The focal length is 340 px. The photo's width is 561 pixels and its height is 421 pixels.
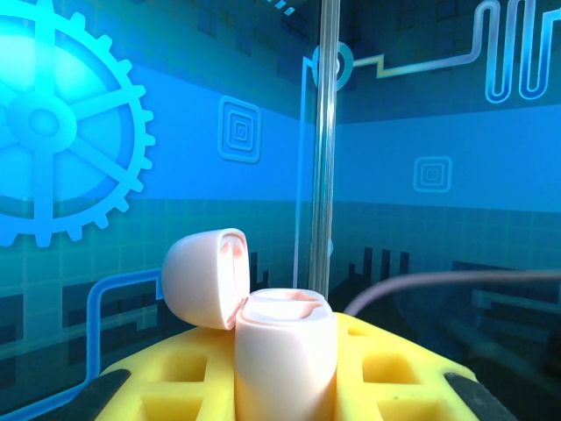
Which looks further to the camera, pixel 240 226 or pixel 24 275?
pixel 240 226

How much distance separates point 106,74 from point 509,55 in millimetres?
694

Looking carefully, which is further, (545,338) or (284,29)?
(284,29)

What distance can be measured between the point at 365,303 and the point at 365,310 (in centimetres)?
1.8

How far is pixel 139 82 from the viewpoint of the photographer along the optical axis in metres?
0.489

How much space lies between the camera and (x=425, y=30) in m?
0.719

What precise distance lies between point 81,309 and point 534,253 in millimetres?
747

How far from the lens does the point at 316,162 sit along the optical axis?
2.792ft

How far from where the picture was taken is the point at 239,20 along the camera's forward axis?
2.085ft

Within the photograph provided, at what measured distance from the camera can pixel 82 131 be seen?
0.432 m

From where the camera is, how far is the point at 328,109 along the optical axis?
84.0 centimetres

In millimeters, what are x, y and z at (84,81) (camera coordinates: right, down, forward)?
(-249, -164, 430)

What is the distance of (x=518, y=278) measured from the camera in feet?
2.077

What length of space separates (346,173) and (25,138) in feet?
2.102

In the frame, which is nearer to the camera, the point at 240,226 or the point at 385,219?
the point at 240,226

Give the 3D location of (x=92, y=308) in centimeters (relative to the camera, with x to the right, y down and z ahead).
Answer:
(-25.0, 13.1, 45.0)

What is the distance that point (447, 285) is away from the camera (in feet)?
2.319
